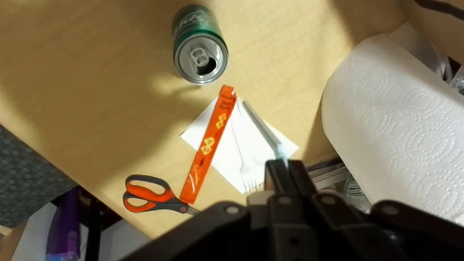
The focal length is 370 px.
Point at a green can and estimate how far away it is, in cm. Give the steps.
Position in the image: (200, 54)
Opposite edges: (173, 45), (225, 43)
Apparent size = sqrt((225 - 173)^2 + (45 - 43)^2) = 52 px
Actual size: about 5.2 cm
Depth = focal length * actual size / apparent size = 370 * 5.2 / 52 = 37.0 cm
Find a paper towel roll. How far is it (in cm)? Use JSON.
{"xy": [429, 154], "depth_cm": 34.1}
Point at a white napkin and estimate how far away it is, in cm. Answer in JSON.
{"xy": [228, 163], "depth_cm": 58.2}
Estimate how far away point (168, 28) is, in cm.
45.8
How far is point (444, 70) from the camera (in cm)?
50.2
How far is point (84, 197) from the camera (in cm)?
155.8
